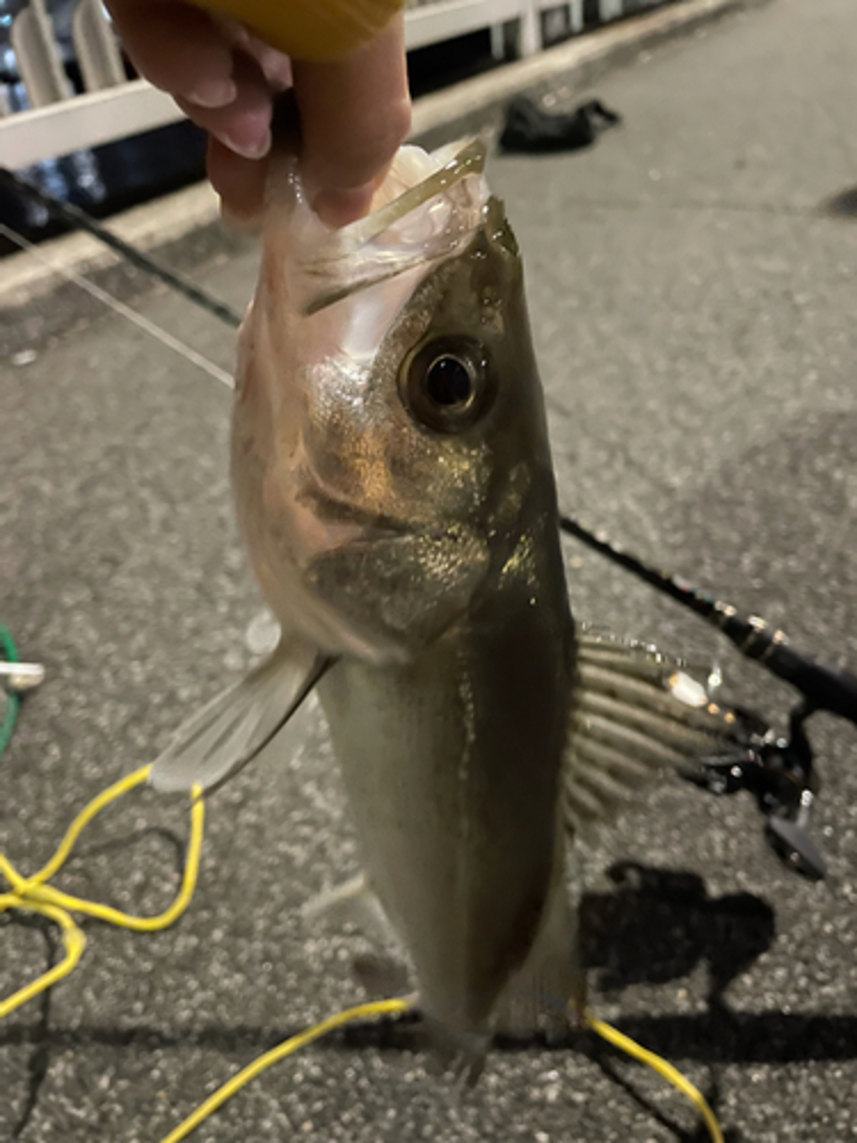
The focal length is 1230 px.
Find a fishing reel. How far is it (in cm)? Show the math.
Position in the image: (773, 785)
Opposite edges: (737, 712), (819, 878)
Size in pixels = sqrt((819 - 737)^2 + (878 - 712)^2) = 185 px
True size ≈ 9.0 cm
Depth = focal length * true size / size in pixels = 1230 * 9.0 / 185 = 59.8 cm
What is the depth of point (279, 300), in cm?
34.1
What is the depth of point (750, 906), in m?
0.643
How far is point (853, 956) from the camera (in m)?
0.617
